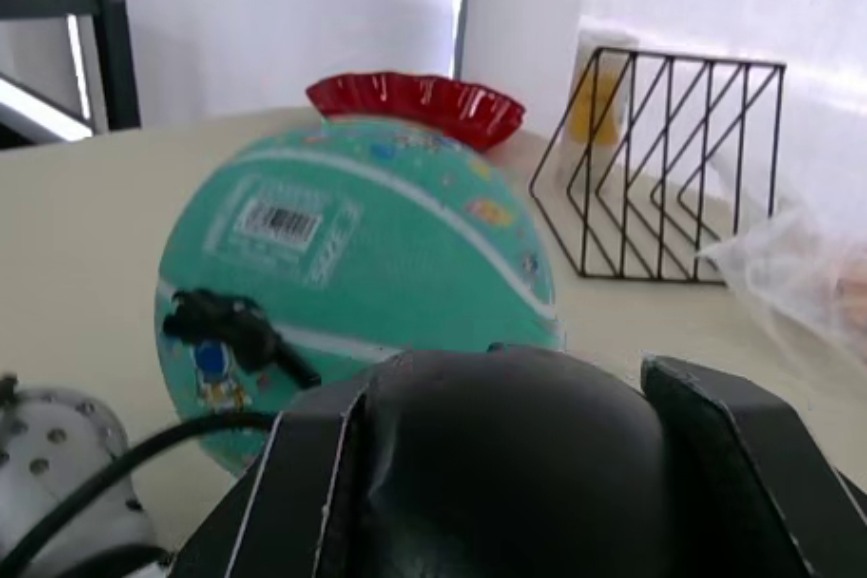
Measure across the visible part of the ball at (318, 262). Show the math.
True size ≈ 14.7 cm
Edges: (155, 300), (528, 215)
Apparent size = √((528 - 155)² + (300 - 215)²) = 383 px
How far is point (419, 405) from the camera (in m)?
0.071
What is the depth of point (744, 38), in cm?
79.8
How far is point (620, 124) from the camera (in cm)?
72.4
